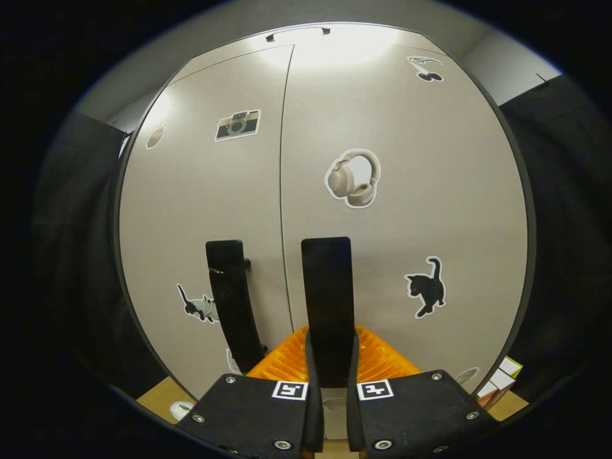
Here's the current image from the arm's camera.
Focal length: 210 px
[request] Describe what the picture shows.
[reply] A gripper with black and orange parts is in front of a pale cabinet with a black handle and several stickers on its doors.
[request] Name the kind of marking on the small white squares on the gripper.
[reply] Black-and-white fiducial marker patterns
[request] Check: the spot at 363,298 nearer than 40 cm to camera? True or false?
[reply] True.
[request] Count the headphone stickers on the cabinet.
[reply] There is one headphone sticker.
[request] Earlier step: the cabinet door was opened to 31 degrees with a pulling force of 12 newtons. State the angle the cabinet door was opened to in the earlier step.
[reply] The door was opened to 31 degrees.
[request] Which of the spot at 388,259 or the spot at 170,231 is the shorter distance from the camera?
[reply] spot at 388,259
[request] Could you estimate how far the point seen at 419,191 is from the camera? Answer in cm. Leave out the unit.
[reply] 15.0
